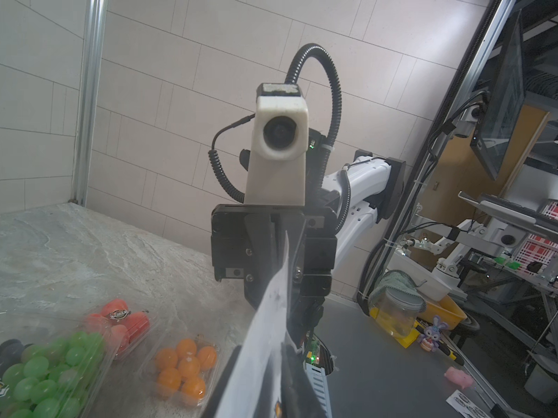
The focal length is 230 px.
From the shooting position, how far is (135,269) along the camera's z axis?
20.17 inches

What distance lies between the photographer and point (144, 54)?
25.66 inches

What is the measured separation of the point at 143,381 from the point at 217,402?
1.123ft

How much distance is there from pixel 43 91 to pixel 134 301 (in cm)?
57.5

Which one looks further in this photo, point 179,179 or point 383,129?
point 179,179

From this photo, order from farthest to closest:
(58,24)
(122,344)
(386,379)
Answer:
1. (58,24)
2. (386,379)
3. (122,344)

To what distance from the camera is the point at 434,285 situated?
2.579 feet

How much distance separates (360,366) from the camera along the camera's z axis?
1.576 ft

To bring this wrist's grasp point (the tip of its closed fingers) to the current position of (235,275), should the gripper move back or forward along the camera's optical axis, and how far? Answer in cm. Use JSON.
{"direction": "forward", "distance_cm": 9.3}

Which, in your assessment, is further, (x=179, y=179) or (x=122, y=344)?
(x=179, y=179)

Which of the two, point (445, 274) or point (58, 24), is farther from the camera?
point (445, 274)

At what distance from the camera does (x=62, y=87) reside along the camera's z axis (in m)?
0.62

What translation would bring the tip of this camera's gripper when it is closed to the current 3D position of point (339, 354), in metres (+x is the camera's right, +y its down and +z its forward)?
(0.131, 0.234, 0.397)

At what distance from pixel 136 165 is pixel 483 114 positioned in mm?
870

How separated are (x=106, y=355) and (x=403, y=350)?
2.069 ft

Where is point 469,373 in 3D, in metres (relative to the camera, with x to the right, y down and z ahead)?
(0.472, 0.383, 0.594)

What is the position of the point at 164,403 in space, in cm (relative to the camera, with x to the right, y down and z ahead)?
(-15.1, 24.0, 28.8)

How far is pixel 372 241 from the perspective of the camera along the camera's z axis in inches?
26.92

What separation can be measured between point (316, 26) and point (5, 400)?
0.80 metres

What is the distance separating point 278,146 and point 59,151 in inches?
32.03

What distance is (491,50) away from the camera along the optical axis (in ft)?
1.87

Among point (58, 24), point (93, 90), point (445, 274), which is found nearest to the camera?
point (58, 24)

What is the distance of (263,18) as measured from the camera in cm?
61.4

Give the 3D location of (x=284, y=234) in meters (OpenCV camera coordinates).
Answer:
(0.003, 0.015, 0.144)

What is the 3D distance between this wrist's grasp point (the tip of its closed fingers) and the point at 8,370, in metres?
0.29

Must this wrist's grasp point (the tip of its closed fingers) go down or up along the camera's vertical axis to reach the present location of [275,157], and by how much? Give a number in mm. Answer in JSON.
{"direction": "up", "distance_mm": 89}

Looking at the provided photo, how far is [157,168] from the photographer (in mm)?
723
